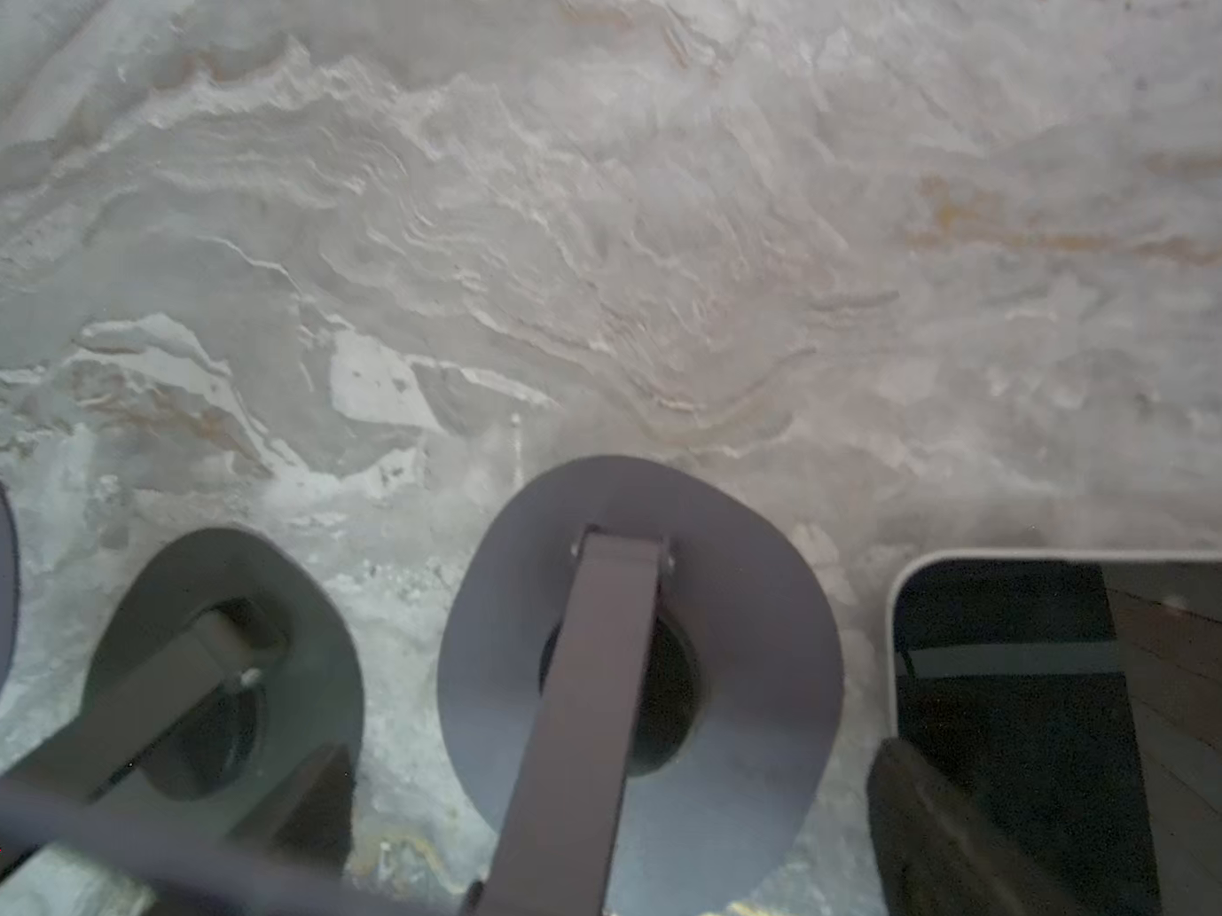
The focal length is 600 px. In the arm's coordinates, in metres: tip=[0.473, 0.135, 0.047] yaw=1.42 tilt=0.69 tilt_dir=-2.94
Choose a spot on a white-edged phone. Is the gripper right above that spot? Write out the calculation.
White-edged phone: pixel (1133, 744)
Where the gripper would land: (639, 723)
Error right in the image ≈ 0.082 m
Error up in the image ≈ 0.003 m
Image right, in the arm's axes = (cos(yaw), sin(yaw)) = (cos(1.42), sin(1.42)) = (0.150, 0.989)
Image up, in the arm's axes = (-sin(yaw), cos(yaw)) = (-0.989, 0.150)
Move = error right · image right + error up · image up = 0.082 · (0.150, 0.989) + 0.003 · (-0.989, 0.150) = (0.009, 0.082) m
Goal = tip + move = (0.473, 0.135) + (0.009, 0.082) = (0.482, 0.217) m
Distance to move = √(0.009² + 0.082²) = 0.082 m
Lined up (within 0.02 m)? 0.082 ≥ 0.02, so no
